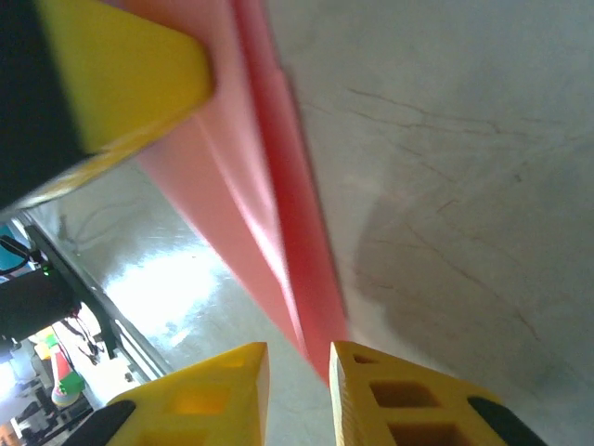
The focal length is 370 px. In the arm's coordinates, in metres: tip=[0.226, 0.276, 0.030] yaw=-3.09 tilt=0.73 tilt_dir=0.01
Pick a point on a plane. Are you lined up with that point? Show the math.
Plane: at (279, 213)
Going straight down, the gripper lands at: (347, 319)
Error right in the image ≈ -0.024 m
Error up in the image ≈ 0.028 m
Image right, in the arm's axes = (cos(yaw), sin(yaw)) = (cos(-3.09), sin(-3.09)) = (-0.999, -0.052)
Image up, in the arm's axes = (-sin(yaw), cos(yaw)) = (0.052, -0.999)
Move = error right × image right + error up × image up = -0.024 × (-0.999, -0.052) + 0.028 × (0.052, -0.999) = (0.025, -0.027) m
New position = tip + move = (0.226, 0.276) + (0.025, -0.027) = (0.251, 0.249) m
Length of the move = √(0.025² + (-0.027)²) = 0.037 m
Lined up (within 0.02 m)? 0.037 ≥ 0.02, so no
